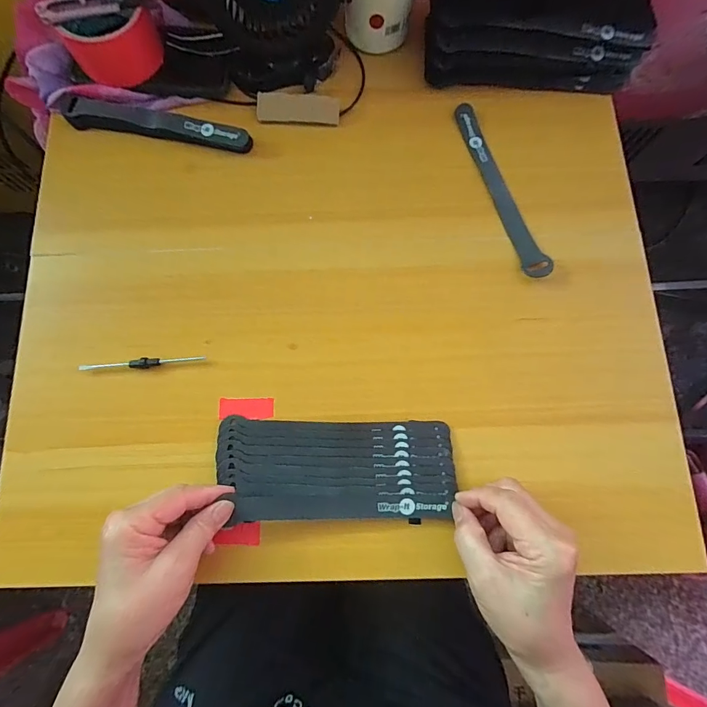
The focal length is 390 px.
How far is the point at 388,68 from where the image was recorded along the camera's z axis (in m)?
0.42

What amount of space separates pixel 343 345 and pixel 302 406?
6.8 centimetres

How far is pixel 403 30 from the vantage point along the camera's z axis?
0.40 metres

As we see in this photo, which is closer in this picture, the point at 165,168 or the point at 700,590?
the point at 165,168

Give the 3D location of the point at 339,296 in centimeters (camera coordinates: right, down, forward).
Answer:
(-1.5, -5.5, 36.7)

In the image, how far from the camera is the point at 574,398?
346mm

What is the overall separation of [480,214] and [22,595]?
1.28m

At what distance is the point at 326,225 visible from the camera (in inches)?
15.04

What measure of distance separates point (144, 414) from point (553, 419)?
14.49 inches

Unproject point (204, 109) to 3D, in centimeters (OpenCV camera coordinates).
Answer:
(-15.6, -25.2, 39.1)

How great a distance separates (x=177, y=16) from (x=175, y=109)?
0.12 meters

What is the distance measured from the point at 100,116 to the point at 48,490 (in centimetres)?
37.6

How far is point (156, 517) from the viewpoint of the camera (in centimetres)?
26.3

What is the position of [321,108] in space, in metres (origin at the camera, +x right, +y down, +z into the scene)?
(-0.034, -0.252, 0.393)

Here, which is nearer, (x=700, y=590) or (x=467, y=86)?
(x=467, y=86)

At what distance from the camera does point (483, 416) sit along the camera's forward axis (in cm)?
33.8

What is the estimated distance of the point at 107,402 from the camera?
13.68 inches

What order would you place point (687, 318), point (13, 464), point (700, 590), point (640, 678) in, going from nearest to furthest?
point (13, 464)
point (640, 678)
point (700, 590)
point (687, 318)

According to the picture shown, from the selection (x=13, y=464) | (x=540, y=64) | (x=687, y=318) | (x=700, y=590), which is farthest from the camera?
(x=687, y=318)

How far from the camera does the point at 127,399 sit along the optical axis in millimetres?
350

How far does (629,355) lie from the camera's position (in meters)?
0.34

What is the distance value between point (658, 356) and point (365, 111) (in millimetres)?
366

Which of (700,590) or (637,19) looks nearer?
(637,19)
